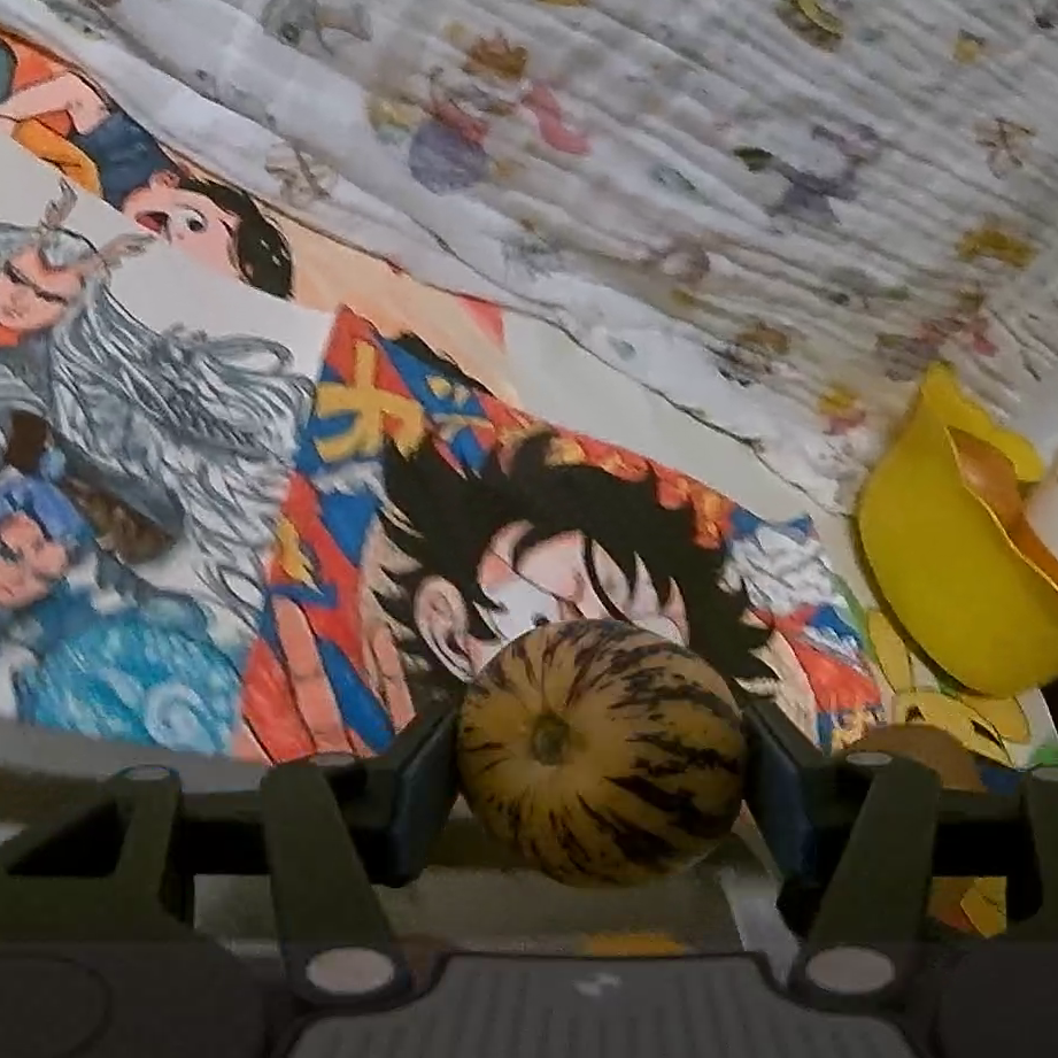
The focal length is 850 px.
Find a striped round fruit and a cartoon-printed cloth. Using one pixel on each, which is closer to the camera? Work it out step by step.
Striped round fruit: pixel (602, 749), depth ≈ 12.8 cm
Cartoon-printed cloth: pixel (787, 59), depth ≈ 33.5 cm
Comparison: 12.8 < 33.5
Answer: striped round fruit
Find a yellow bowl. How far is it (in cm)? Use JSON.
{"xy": [972, 603], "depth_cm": 42.3}
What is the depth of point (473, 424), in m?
0.341
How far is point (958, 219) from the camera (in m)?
0.405
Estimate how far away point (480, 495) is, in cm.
31.8
